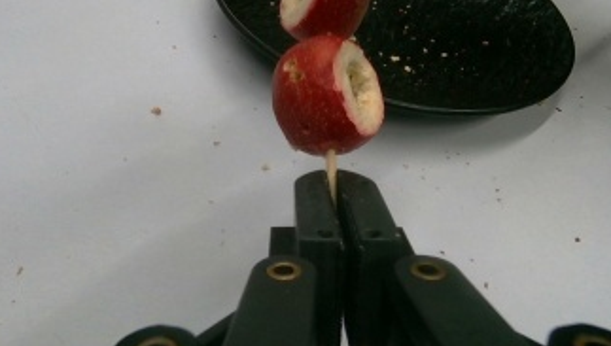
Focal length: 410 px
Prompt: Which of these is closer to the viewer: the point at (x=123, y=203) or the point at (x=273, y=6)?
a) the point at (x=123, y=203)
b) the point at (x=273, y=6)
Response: a

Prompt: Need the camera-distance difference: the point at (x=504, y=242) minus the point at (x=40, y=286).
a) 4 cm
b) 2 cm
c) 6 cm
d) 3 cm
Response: a

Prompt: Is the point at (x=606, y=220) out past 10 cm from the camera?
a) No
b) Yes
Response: b

